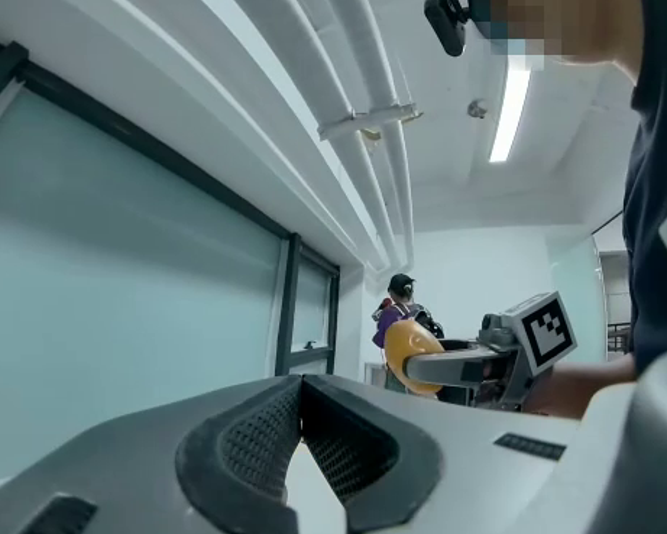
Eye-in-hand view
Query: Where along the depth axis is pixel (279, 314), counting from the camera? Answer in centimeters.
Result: 142.5 cm
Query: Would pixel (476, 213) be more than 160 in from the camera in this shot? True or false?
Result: False
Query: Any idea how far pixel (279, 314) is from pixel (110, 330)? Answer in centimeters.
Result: 100.7 cm
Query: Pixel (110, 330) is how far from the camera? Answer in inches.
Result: 20.0 in
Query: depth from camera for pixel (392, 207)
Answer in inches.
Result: 138.0 in
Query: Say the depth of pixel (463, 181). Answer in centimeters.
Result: 302.1 cm
